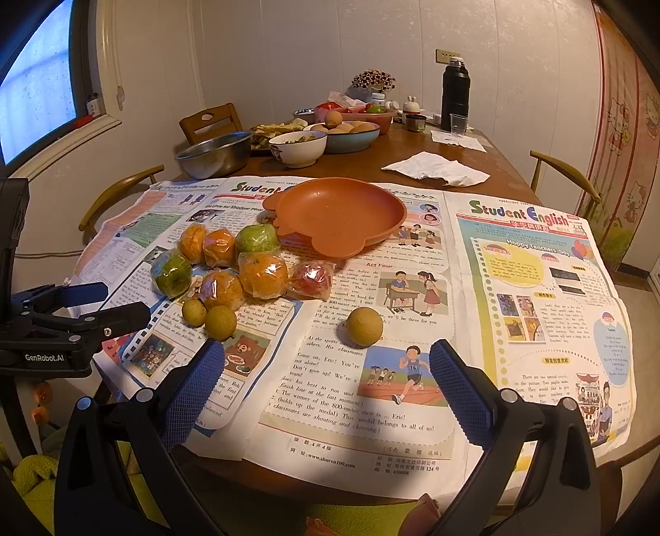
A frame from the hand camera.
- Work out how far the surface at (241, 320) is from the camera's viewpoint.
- approximately 19.9 centimeters
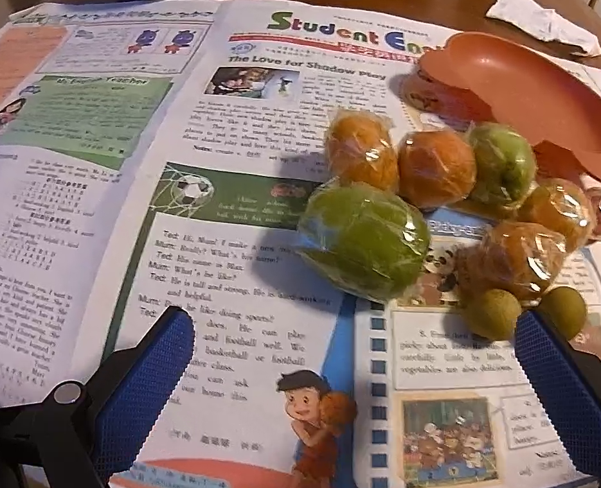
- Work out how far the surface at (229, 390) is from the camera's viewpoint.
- approximately 14.4 centimeters
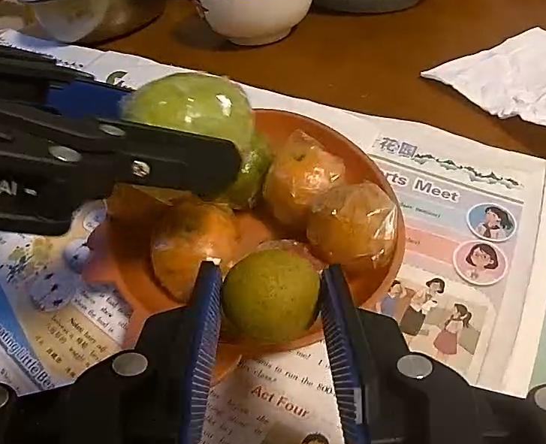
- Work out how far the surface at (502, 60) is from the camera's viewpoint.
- approximately 33.4 centimeters
